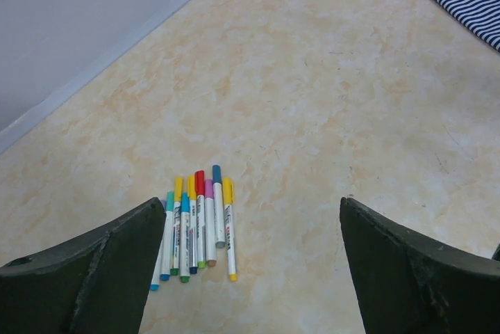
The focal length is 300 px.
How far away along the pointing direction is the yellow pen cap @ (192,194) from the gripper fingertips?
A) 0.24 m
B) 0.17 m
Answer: B) 0.17 m
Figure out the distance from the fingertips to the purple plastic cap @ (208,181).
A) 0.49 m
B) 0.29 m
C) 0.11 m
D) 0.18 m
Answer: B) 0.29 m
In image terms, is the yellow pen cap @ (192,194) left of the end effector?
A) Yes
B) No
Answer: A) Yes
